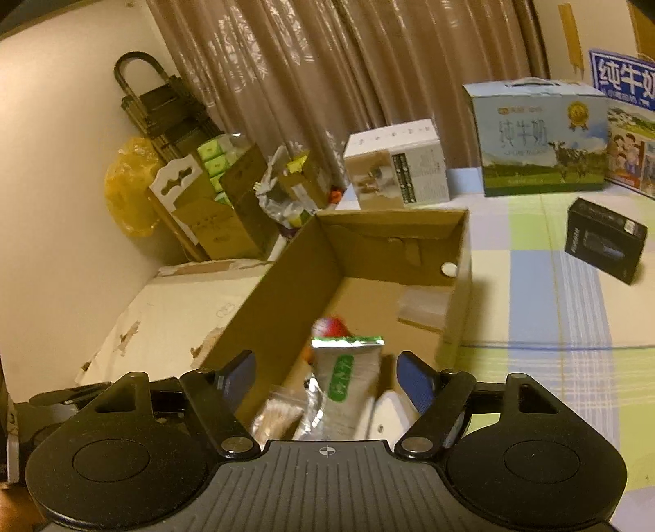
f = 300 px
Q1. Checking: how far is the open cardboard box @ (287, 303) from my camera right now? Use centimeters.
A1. 38 centimeters

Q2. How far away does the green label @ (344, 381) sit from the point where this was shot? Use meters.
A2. 0.29 meters

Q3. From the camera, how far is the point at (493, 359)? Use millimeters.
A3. 306 millimeters

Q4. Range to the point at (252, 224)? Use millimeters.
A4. 1152 millimeters

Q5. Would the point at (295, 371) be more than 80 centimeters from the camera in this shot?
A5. no

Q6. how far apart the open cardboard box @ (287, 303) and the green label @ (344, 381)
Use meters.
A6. 0.13 meters

